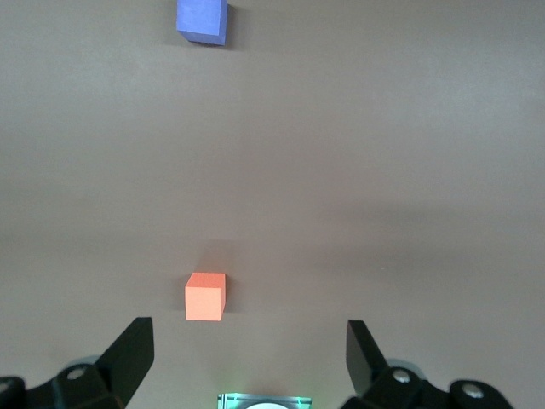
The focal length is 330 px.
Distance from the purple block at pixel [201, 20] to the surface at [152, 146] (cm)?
about 21.4 cm
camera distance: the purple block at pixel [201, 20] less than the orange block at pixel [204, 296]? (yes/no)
yes
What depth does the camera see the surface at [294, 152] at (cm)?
about 56.2 cm
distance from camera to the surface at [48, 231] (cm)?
about 58.9 cm
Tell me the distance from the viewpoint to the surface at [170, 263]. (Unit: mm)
about 608 mm
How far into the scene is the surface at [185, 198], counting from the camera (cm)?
about 57.8 cm
